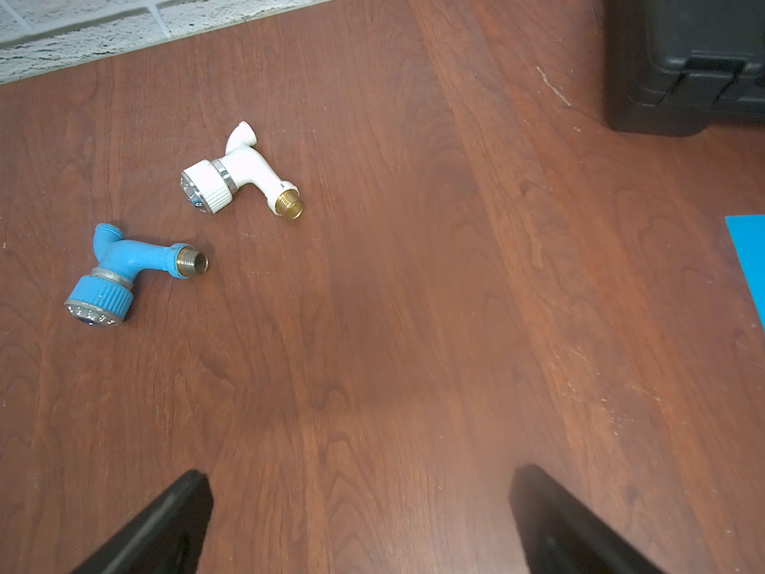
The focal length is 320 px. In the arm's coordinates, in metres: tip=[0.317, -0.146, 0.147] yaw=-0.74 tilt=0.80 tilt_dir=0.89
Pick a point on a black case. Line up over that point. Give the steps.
Black case: pixel (705, 59)
Spot straight below the gripper: (378, 440)
Offset right in the picture ≈ 0.241 m
Offset up in the picture ≈ 0.239 m
Picture right, in the arm's axes = (cos(yaw), sin(yaw)) = (cos(-0.74), sin(-0.74)) = (0.738, -0.674)
Picture up, in the arm's axes = (-sin(yaw), cos(yaw)) = (0.674, 0.738)
Move = offset right × picture right + offset up × picture up = 0.241 × (0.738, -0.674) + 0.239 × (0.674, 0.738) = (0.339, 0.014) m
New position = tip + move = (0.317, -0.146) + (0.339, 0.014) = (0.656, -0.132) m
Distance to move = √(0.339² + 0.014²) = 0.339 m
Lined up already (within 0.02 m)? 0.339 ≥ 0.02, so no
